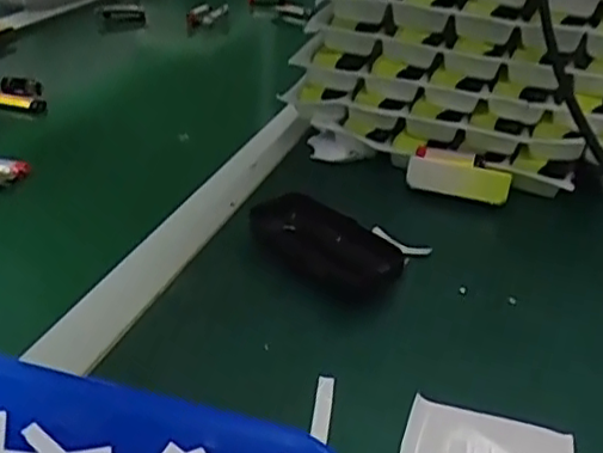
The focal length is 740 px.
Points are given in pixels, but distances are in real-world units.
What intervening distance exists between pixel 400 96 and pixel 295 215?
0.149 metres

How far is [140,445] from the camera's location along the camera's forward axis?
0.333 m

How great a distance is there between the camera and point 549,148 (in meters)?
0.570

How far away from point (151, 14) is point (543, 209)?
954mm

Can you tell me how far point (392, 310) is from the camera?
1.528ft

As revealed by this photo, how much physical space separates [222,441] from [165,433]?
26 mm

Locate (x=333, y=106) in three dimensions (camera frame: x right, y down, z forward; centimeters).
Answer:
(2.7, -10.0, 61.9)

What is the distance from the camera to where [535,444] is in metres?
0.361

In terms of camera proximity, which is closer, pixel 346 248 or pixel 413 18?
pixel 346 248

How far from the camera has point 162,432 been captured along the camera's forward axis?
0.332 m

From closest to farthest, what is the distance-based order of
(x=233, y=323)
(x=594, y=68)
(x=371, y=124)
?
(x=233, y=323)
(x=594, y=68)
(x=371, y=124)

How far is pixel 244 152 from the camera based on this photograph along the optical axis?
2.067 ft

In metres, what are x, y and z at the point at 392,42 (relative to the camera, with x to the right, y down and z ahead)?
(0.071, -0.144, 0.579)

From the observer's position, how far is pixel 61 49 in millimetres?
1062

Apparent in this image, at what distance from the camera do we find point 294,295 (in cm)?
45.7

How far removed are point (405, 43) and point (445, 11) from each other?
0.041m

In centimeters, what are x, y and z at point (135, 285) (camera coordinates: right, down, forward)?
(-12.9, 4.5, 58.2)

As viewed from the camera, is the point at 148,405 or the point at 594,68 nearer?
the point at 148,405

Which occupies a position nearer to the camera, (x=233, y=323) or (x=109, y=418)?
(x=109, y=418)

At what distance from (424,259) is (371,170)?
13.7 centimetres

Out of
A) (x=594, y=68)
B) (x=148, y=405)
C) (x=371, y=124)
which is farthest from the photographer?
(x=371, y=124)

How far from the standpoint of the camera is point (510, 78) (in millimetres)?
570

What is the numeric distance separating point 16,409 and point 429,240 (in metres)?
0.344
